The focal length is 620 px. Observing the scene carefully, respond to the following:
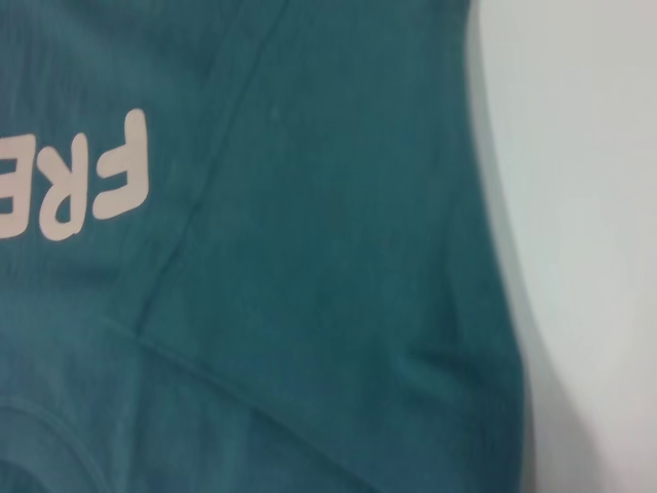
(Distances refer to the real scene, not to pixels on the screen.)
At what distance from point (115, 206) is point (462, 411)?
184mm

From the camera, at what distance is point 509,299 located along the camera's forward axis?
209mm

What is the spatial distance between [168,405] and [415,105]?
0.15 metres

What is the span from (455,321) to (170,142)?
6.08 inches

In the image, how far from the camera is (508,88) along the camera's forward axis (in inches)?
8.75

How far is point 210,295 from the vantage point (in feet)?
0.85

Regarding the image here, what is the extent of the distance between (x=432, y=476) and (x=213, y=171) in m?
0.15

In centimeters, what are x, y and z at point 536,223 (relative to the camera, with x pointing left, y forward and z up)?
(-6.8, 21.0, 0.9)

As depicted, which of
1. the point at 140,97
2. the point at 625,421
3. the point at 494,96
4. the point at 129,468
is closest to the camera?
the point at 625,421

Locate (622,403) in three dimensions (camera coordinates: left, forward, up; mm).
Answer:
(-87, 190, -46)

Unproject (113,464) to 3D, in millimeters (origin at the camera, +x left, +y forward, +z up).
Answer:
(93, 263, -90)

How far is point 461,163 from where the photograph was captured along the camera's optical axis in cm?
22.2

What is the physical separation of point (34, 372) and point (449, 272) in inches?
8.10

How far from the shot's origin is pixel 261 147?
0.856ft

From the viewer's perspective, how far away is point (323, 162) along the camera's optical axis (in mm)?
246

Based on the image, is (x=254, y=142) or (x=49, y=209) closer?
(x=254, y=142)

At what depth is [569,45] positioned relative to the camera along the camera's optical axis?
21.5 centimetres

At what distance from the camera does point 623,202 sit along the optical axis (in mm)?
199

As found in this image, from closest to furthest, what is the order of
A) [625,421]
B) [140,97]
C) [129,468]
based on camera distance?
[625,421] → [129,468] → [140,97]

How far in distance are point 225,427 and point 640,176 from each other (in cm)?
17.2

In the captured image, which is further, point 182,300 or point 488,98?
point 182,300

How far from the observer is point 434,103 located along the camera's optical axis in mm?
230

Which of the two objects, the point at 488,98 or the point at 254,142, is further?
the point at 254,142
